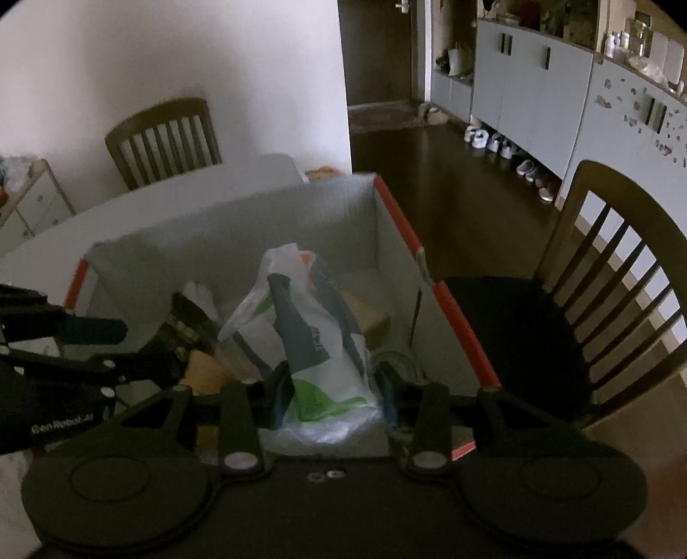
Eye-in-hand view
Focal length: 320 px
<question>Need the closer of the spot at (144,234) and the spot at (97,188) to the camera. Tell me briefly.</question>
<answer>The spot at (144,234), I think.</answer>
<question>Need the closer of the spot at (521,484) and the spot at (328,93) to the camera. Tell me briefly.</question>
<answer>The spot at (521,484), I think.</answer>
<question>Need the closer of the spot at (592,204) and the spot at (295,208) to the camera. Tell me briefly.</question>
<answer>The spot at (295,208), I think.</answer>
